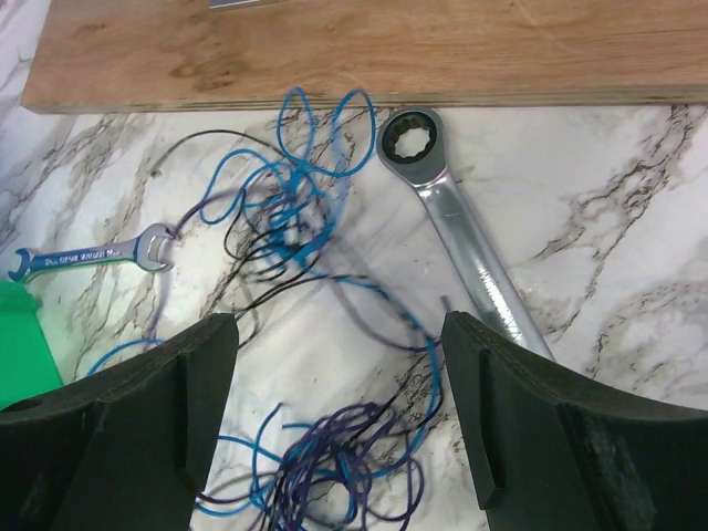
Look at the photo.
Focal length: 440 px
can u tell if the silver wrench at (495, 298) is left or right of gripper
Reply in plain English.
Aligning the TCP with the silver wrench at (495, 298) requires a shift to the right.
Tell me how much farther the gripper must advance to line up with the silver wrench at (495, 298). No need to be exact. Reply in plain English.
The forward offset of the silver wrench at (495, 298) from the gripper's fingertips along the gripper's pointing direction is 1 in.
